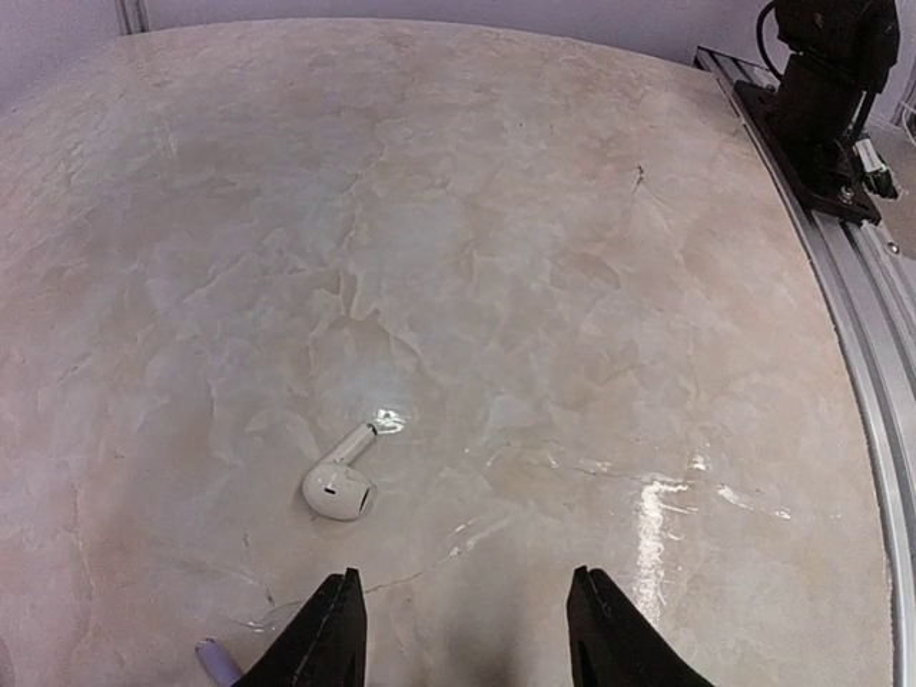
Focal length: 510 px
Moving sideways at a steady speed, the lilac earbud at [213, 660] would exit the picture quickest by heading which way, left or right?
left
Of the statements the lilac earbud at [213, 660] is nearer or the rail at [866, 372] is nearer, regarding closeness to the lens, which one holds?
the lilac earbud is nearer
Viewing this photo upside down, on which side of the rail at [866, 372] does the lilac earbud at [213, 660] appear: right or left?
right
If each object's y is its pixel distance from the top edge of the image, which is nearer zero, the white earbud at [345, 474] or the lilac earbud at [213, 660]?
the white earbud
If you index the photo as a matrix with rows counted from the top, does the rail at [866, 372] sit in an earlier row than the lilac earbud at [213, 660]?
yes
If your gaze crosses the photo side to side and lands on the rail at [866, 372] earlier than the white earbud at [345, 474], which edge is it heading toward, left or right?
left
